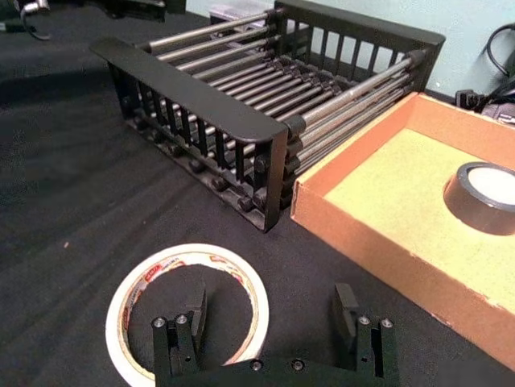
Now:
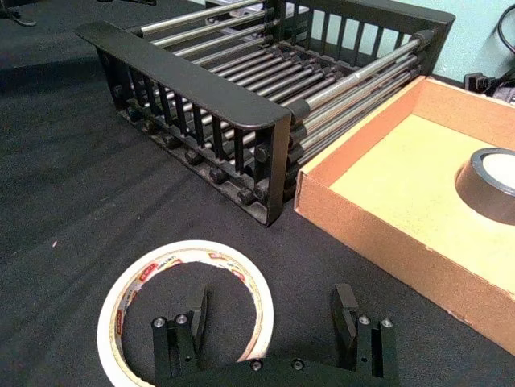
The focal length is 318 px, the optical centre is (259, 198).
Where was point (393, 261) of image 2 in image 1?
[381, 266]
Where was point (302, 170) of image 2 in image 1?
[298, 180]
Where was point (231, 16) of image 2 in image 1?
[235, 31]
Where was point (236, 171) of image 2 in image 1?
[237, 179]
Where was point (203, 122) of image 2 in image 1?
[207, 132]
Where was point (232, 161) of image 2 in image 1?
[233, 170]
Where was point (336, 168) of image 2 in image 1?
[331, 179]
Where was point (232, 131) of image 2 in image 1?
[233, 141]
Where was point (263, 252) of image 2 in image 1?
[260, 256]
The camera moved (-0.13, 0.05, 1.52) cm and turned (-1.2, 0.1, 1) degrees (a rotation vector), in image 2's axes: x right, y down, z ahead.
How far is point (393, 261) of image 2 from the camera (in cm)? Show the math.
Same point in image 1: (381, 266)
Lens distortion: small
Corrected for the turn = (381, 266) rotated by (1.2, -0.1, -1) degrees = (381, 257)
Shift in x = 381 - 393 = -12 px
Pixels from centre = 381 - 259 = 122 px
Depth = (focal length × move right - pixels from centre × move ahead) / shift = (318 × (-0.13) - 122 × 1.52) / (-12) = (-41.34 - 185.44) / (-12) = -226.78 / (-12) = 18.9 cm
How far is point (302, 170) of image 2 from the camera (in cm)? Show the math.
Same point in image 1: (298, 180)
Lens distortion: small
Corrected for the turn = (298, 180) rotated by (1.2, -0.1, -1) degrees = (297, 173)
Shift in x = 297 - 302 = -5 px, too small to triangulate
Depth by eye ≈ 20.7 cm
